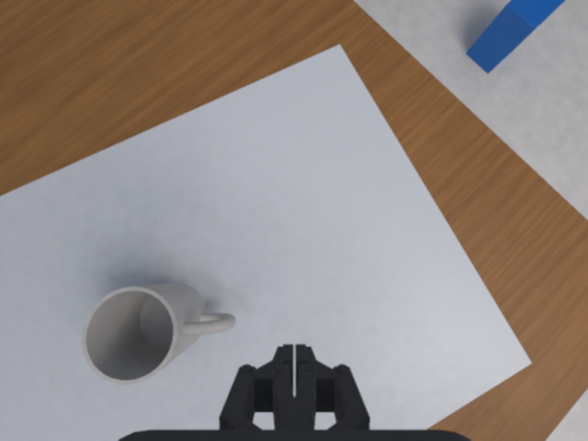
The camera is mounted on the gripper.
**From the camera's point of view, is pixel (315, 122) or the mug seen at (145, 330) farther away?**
pixel (315, 122)

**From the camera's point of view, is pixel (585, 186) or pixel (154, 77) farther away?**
pixel (585, 186)

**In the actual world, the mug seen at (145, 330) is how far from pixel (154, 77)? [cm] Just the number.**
28.4

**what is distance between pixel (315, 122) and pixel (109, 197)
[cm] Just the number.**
24.3

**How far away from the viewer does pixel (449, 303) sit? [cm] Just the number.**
32.3

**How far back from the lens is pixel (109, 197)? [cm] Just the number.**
32.9

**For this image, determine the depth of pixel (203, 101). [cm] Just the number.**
35.4

